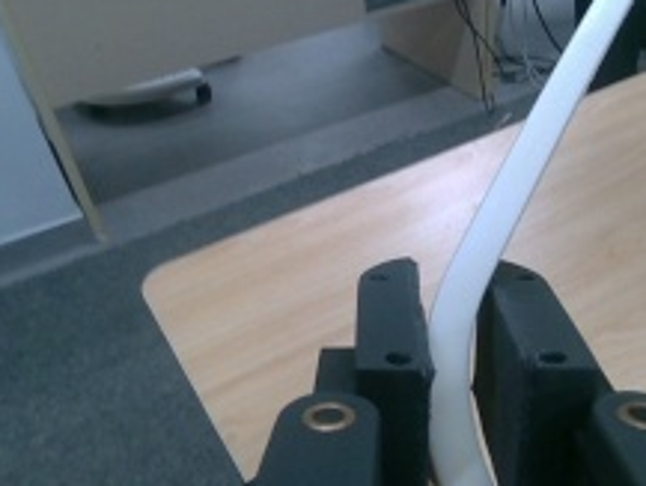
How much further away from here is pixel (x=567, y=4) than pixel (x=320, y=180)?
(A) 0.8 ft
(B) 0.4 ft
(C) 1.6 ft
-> (A)
